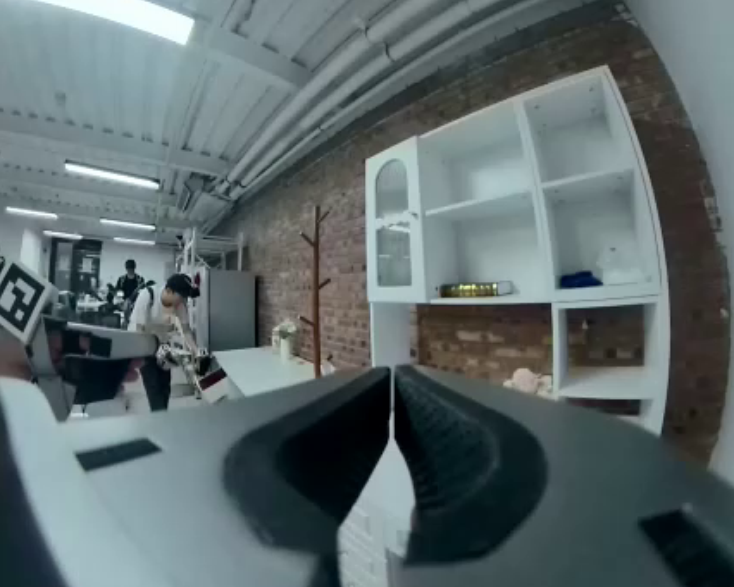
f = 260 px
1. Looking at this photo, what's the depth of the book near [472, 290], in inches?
34.1 in
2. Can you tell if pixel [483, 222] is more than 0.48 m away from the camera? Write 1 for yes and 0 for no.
1
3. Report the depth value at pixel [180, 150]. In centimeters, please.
251.4 cm
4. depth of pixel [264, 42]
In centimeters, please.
121.2 cm
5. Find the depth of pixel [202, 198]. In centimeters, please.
343.8 cm
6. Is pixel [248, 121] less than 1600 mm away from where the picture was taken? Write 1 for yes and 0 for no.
0
